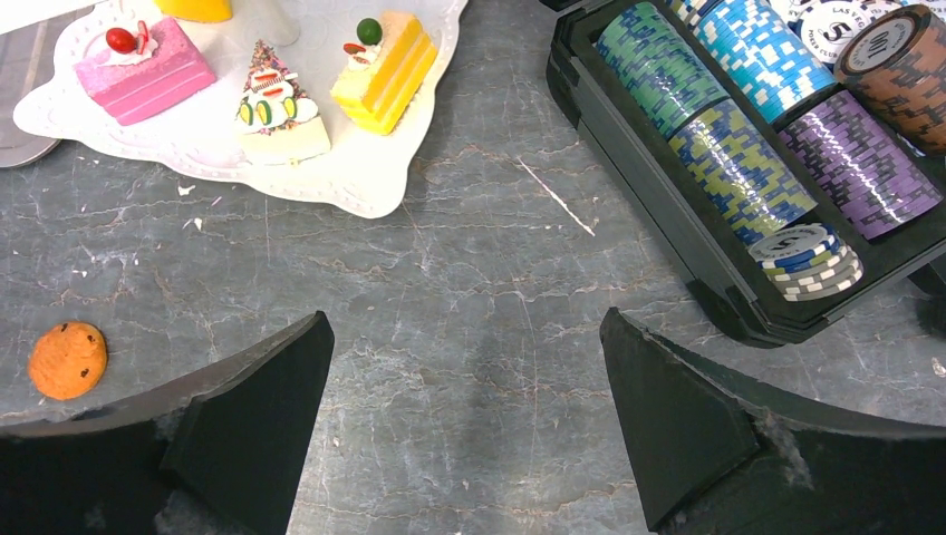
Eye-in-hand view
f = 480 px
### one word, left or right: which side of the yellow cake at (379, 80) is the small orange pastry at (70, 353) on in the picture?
left

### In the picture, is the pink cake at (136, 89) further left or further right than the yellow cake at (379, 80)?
left

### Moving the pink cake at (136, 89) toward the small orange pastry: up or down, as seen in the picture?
down

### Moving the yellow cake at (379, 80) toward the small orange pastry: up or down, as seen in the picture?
down

